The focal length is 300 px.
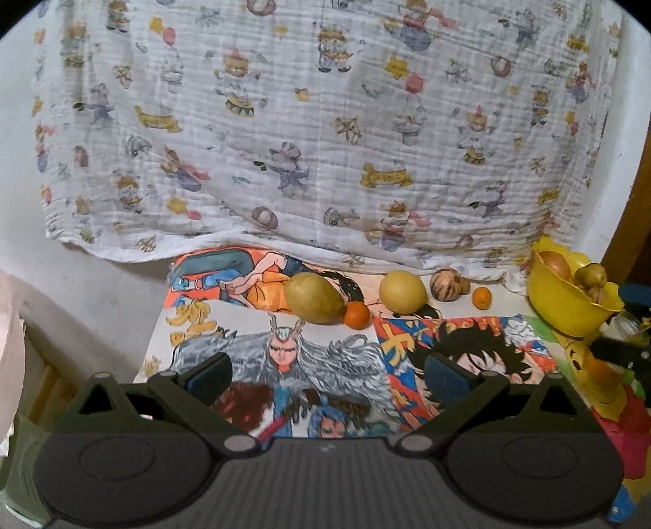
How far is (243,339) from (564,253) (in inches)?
23.84

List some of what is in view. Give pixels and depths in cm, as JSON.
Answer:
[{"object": "picture-covered table", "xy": [252, 325], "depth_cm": 32.9}, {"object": "green-yellow mango", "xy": [314, 298], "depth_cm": 33.0}, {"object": "round yellow fruit", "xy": [403, 292], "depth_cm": 37.2}, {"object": "striped brown fruit", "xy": [445, 285], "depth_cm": 41.6}, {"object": "small orange", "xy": [357, 315], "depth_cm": 34.9}, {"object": "big printed cloth", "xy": [325, 134], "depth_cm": 32.7}]

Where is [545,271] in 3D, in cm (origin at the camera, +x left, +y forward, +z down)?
(-34.3, 38.9, -1.8)

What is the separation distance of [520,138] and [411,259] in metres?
0.261

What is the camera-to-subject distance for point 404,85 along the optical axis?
0.299 m

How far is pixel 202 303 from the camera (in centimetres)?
32.7

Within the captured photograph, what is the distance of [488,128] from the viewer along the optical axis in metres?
0.336

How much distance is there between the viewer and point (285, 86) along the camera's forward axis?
0.292 meters

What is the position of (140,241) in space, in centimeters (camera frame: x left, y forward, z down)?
(28.7, 39.2, -6.3)

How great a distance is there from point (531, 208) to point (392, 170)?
264mm

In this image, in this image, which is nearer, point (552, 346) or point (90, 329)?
point (552, 346)

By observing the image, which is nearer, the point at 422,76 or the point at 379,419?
the point at 379,419

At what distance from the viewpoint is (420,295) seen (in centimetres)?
37.5

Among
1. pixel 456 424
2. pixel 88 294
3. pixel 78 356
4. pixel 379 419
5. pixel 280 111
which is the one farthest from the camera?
pixel 78 356

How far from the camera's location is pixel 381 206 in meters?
0.387

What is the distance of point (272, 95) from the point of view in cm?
29.8

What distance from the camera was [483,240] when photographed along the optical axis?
456 millimetres

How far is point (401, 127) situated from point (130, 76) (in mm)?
365
